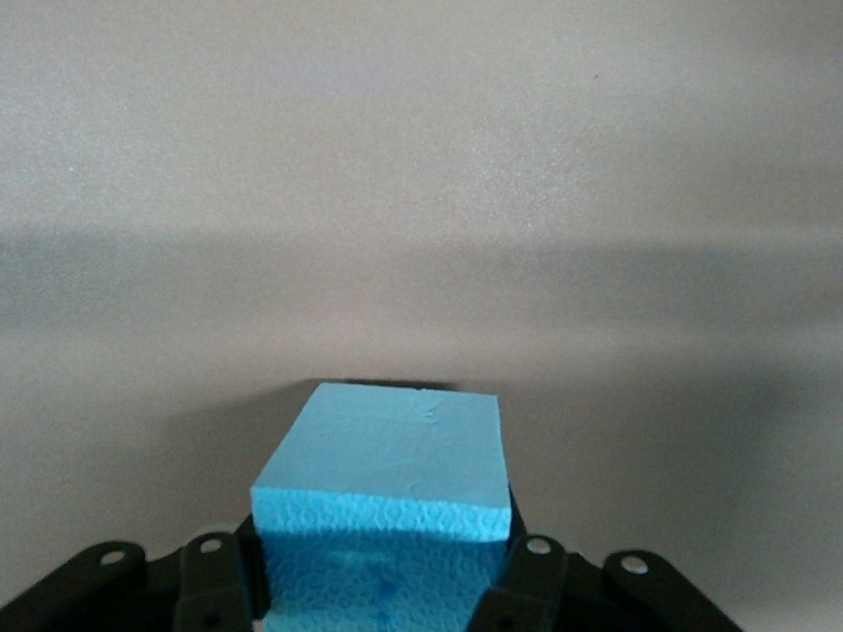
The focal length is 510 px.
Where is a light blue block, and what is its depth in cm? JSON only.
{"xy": [382, 510], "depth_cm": 11.2}
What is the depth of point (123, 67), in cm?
15.3
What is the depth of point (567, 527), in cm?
20.6
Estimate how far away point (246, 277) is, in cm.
17.0
